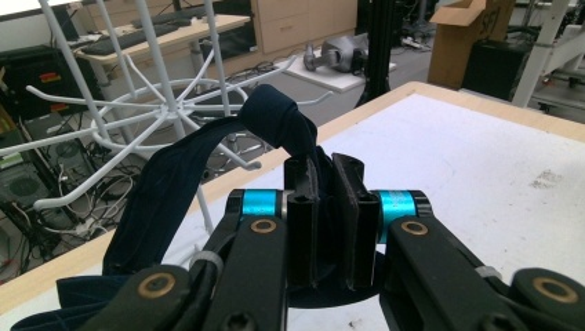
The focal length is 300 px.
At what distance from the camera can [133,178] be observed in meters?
1.55

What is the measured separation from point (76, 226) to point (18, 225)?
0.641 ft

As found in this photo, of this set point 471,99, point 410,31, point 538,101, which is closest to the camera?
point 471,99

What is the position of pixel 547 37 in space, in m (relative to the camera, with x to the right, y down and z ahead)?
(1.479, -0.744, 1.730)

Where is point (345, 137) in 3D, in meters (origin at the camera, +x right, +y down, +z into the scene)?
(0.096, -0.052, 0.547)

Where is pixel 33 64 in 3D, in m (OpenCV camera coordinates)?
(-1.736, -0.681, 1.993)

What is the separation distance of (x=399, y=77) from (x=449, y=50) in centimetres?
51.3

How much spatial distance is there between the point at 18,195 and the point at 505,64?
8.815ft

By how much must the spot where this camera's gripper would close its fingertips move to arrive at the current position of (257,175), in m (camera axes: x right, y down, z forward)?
(-0.066, 0.009, 0.363)

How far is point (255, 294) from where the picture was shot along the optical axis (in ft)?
0.17

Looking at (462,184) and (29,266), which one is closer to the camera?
(462,184)

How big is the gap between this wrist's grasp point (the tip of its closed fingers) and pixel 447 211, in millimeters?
332

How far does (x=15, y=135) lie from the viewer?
1.26 metres

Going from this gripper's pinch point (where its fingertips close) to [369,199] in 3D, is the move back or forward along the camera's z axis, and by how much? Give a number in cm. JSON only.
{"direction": "back", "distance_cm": 3.2}

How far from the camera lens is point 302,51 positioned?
3.33 meters

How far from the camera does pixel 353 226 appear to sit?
0.265ft

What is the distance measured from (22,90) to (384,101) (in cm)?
245.7

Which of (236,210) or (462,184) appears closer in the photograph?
(236,210)

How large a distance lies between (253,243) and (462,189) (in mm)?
428

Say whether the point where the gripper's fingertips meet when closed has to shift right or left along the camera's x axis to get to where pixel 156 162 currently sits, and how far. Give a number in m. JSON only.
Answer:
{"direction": "left", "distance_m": 0.056}

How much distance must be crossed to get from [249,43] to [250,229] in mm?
3214

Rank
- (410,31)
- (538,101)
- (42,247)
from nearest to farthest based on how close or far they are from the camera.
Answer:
(42,247) → (538,101) → (410,31)

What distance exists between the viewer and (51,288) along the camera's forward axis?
32.7 cm

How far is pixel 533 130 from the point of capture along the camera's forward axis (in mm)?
525

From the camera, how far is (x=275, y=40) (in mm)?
3047

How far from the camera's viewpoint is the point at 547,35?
1725 millimetres

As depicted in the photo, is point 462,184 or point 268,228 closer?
point 268,228
